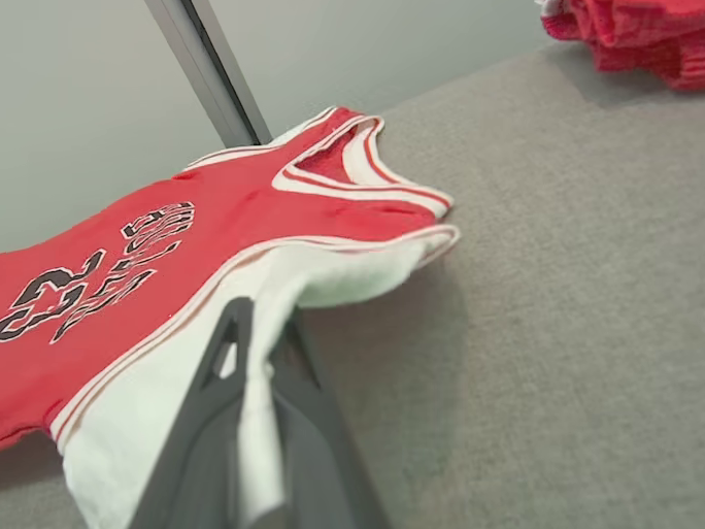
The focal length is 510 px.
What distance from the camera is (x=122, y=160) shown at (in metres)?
0.67

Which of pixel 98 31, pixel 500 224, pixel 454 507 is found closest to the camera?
pixel 454 507

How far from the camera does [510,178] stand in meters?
0.25

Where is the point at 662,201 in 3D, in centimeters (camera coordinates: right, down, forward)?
(11.6, -2.4, 21.3)

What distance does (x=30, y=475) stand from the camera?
7.65 inches

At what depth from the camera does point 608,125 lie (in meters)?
0.26

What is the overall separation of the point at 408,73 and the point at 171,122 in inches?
12.19

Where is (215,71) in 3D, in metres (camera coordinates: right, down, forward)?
(-0.174, -0.247, 0.633)

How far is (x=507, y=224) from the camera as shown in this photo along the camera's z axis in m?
0.23

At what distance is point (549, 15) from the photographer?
0.34 meters

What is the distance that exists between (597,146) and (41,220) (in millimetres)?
745

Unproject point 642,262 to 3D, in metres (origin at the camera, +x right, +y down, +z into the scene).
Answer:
(0.100, -0.001, 0.194)

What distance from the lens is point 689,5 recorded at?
0.779ft

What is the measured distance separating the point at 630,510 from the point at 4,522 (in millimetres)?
219

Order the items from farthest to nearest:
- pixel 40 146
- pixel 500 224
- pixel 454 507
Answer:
1. pixel 40 146
2. pixel 500 224
3. pixel 454 507

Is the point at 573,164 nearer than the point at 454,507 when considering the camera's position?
No

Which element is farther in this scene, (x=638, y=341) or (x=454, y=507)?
(x=638, y=341)

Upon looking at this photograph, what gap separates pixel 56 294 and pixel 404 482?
8.97 inches

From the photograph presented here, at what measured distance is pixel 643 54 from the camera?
0.879ft

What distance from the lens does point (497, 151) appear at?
0.28 m

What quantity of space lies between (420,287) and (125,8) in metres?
0.55

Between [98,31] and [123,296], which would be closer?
[123,296]

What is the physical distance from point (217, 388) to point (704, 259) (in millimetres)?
177
